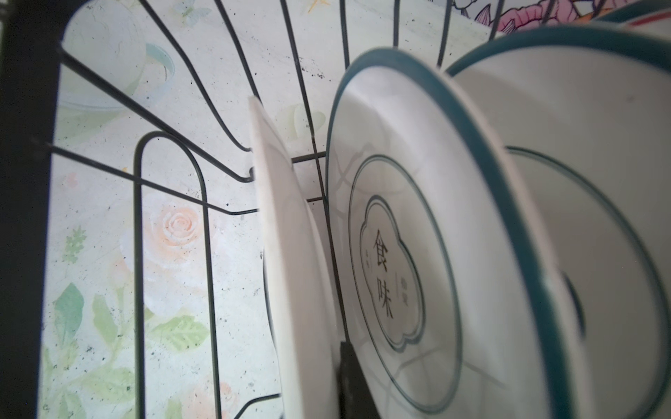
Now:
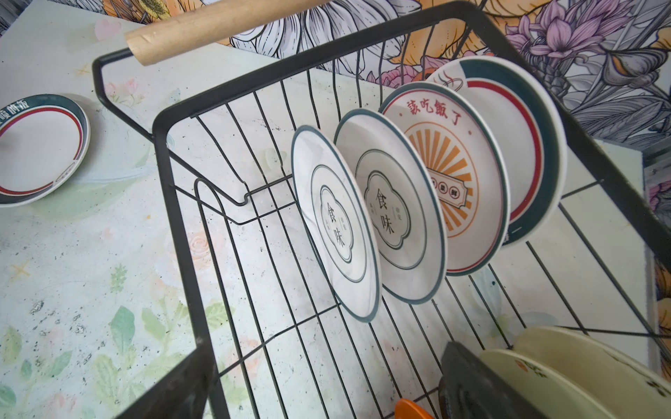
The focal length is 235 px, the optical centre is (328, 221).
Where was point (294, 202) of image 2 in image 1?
[320, 198]
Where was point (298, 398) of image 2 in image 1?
out of view
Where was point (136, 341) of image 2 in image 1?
[80, 336]
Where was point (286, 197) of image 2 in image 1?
[311, 186]
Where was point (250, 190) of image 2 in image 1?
hidden
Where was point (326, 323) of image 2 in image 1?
hidden
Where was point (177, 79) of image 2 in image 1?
out of view
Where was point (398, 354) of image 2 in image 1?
out of view
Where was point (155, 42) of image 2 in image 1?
out of view
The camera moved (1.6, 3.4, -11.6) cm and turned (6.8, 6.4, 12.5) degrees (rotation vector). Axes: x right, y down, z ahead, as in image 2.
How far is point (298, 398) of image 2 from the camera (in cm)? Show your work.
Same point in image 1: out of view, so can't triangulate
Estimated depth ≈ 27.2 cm
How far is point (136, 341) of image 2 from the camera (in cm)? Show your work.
Same point in image 1: (80, 336)
Lens distortion: small, but non-square pixels can throw off triangulation
Estimated depth ≈ 29.3 cm
